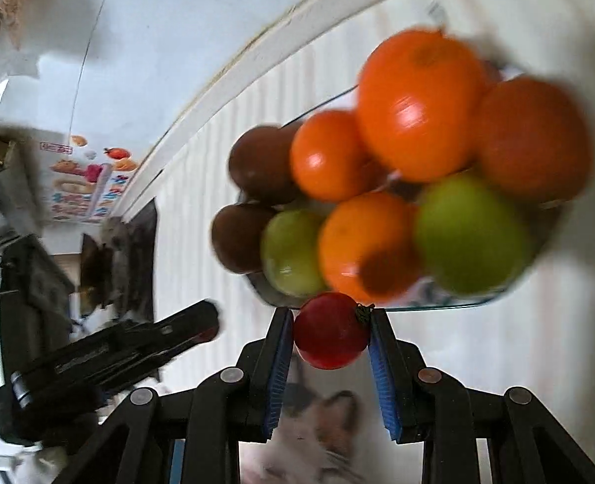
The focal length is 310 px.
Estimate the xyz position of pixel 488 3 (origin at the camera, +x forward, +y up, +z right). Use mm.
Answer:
(144, 183, 138)

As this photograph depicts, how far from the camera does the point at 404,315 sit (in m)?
0.190

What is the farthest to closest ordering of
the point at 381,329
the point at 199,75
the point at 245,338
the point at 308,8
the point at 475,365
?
the point at 199,75
the point at 245,338
the point at 308,8
the point at 475,365
the point at 381,329

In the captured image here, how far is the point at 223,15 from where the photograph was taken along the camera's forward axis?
0.254 m

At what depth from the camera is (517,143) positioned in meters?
0.085

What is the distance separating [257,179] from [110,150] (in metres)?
0.491

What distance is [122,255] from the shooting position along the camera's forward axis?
0.727 metres

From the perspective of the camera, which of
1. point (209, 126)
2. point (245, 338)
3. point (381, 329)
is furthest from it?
point (209, 126)

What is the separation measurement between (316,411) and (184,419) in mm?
206

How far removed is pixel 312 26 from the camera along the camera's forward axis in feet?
0.861

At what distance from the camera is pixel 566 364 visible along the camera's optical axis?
0.353 feet

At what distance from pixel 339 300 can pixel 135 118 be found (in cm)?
49.1

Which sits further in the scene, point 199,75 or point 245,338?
point 199,75

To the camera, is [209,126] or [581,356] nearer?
[581,356]

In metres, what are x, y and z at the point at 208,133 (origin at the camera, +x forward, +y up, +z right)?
(0.446, 0.168, -0.142)

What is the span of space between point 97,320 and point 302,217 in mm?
1121

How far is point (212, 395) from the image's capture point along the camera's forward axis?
0.224ft

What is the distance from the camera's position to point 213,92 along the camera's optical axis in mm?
380

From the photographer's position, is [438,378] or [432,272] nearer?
[438,378]

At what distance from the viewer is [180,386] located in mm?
467

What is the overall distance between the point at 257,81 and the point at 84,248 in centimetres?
85.0

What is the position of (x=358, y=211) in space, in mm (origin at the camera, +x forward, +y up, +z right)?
(157, 16, 32)

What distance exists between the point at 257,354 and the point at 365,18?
298 mm
